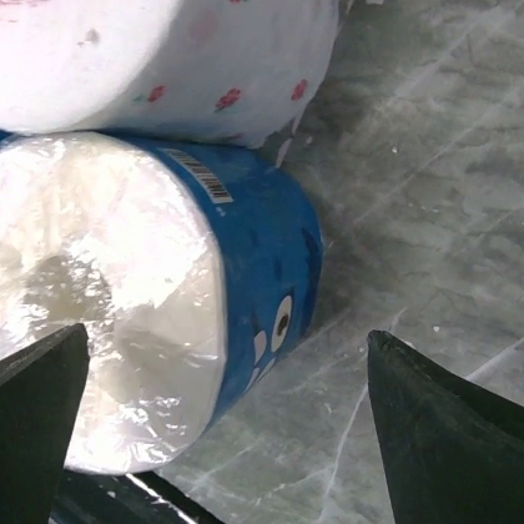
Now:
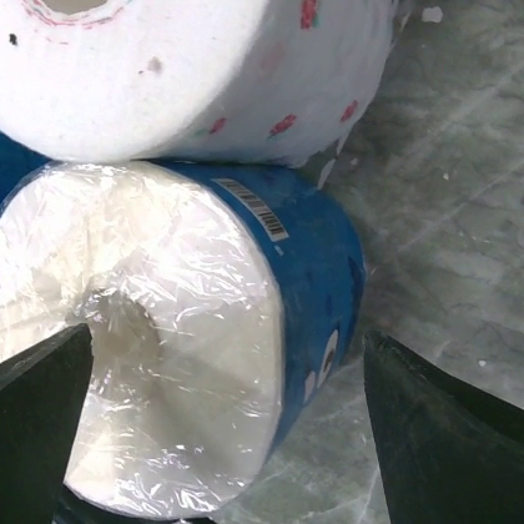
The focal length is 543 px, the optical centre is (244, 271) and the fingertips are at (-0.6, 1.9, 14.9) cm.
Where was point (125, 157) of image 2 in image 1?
[70, 126]
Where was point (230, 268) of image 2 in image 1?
[172, 227]
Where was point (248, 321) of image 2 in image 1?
[190, 276]
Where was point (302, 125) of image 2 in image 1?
[249, 100]
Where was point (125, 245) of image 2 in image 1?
[77, 211]
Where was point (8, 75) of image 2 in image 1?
out of view
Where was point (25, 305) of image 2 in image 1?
out of view
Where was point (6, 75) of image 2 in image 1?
out of view
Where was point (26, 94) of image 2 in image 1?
out of view
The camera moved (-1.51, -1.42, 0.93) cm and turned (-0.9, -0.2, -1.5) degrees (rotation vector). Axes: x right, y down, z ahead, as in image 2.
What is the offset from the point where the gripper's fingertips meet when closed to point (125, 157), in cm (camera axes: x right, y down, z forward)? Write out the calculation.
Match in image 1: (70, 126)
Lens distortion: small
With the camera's turn undone = (70, 126) rotated by (0.9, 0.2, 1.5) degrees = (75, 112)
Shift in x = 75 - 125 = -50 px
Pixels from centre = 75 - 244 = -169 px
Depth = (focal length · move right - pixels from centre · move ahead) / shift = (543 · (-1.51) - (-169) · 0.93) / (-50) = (-819.93 - (-157.17)) / (-50) = -662.76 / (-50) = 13.3 cm
Right of the camera = (x - centre x) · depth / focal length = (125 - 244) · 13.3 / 543 = -2.9 cm
Down from the camera = (y - centre y) · depth / focal length = (157 - 271) · 13.3 / 543 = -2.8 cm
From the fingertips = (right, down, depth) - fingertips = (-2.9, -2.8, 13.3) - (-0.6, 1.9, 14.9) = (-2.3, -4.7, -1.6) cm
Between the fingers? no
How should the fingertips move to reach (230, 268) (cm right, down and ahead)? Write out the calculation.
Match in image 1: (172, 227)
Lens distortion: small
With the camera's turn undone = (172, 227) rotated by (0.9, 0.2, 1.5) degrees = (175, 217)
Shift in x = 175 - 230 = -55 px
Pixels from centre = 175 - 244 = -69 px
Depth = (focal length · move right - pixels from centre · move ahead) / shift = (543 · (-1.51) - (-69) · 0.93) / (-55) = (-819.93 - (-64.17)) / (-55) = -755.76 / (-55) = 13.7 cm
Right of the camera = (x - centre x) · depth / focal length = (230 - 244) · 13.7 / 543 = -0.4 cm
Down from the camera = (y - centre y) · depth / focal length = (268 - 271) · 13.7 / 543 = -0.1 cm
From the fingertips = (right, down, depth) - fingertips = (-0.4, -0.1, 13.7) - (-0.6, 1.9, 14.9) = (0.2, -2.0, -1.2) cm
Between the fingers? no
